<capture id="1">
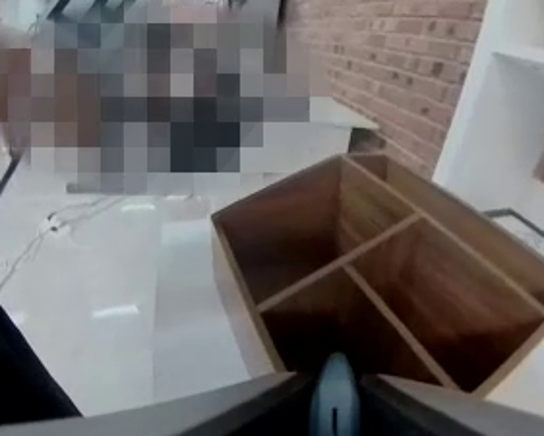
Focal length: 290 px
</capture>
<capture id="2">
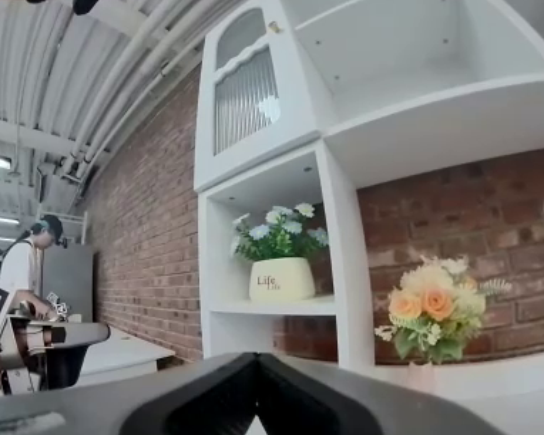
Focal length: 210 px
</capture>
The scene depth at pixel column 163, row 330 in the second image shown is ninety-six centimetres.
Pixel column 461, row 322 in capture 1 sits fourteen centimetres from the camera.
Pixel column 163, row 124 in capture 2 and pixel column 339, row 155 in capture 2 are one hundred fifty centimetres apart.
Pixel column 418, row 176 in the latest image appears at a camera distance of fifty centimetres.
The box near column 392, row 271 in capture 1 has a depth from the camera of seventeen centimetres.
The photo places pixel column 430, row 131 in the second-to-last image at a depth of seventy-four centimetres.
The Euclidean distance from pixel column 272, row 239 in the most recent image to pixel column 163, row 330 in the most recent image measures ninety-nine centimetres.
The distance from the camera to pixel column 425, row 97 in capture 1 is seventy-five centimetres.
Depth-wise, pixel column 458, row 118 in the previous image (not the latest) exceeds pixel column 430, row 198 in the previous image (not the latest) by eleven centimetres.
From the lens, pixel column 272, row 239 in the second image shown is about thirty-nine centimetres away.
